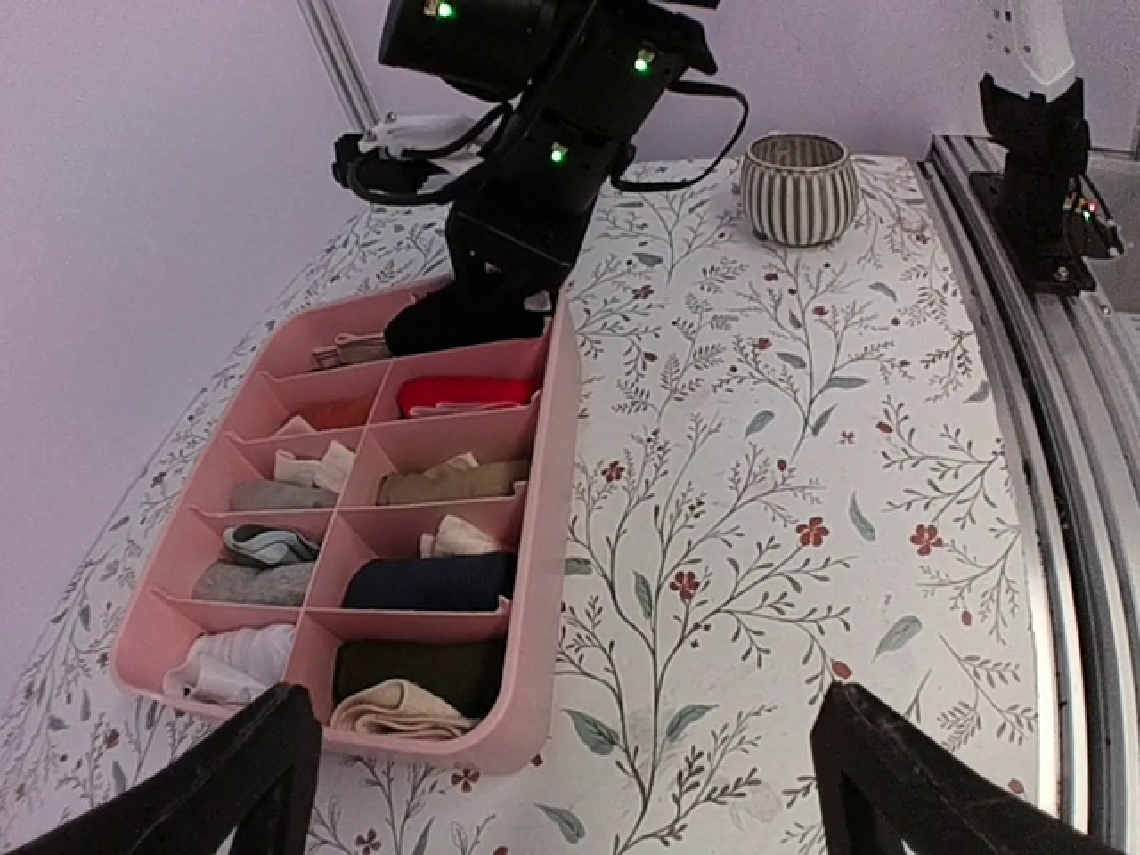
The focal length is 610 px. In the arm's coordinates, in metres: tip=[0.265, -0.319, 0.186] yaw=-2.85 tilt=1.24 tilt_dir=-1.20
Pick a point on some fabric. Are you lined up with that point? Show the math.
Fabric: pixel (398, 708)
Going straight down, the gripper lands at: (665, 828)
Error right in the image ≈ -0.102 m
Error up in the image ≈ 0.046 m
Image right, in the arm's axes = (cos(yaw), sin(yaw)) = (cos(-2.85), sin(-2.85)) = (-0.958, -0.287)
Image up, in the arm's axes = (-sin(yaw), cos(yaw)) = (0.287, -0.958)
Move = error right × image right + error up × image up = -0.102 × (-0.958, -0.287) + 0.046 × (0.287, -0.958) = (0.111, -0.015) m
Goal = tip + move = (0.265, -0.319) + (0.111, -0.015) = (0.376, -0.334) m
Length of the move = √(0.111² + (-0.015)²) = 0.112 m
Lined up (within 0.02 m)? 0.112 ≥ 0.02, so no
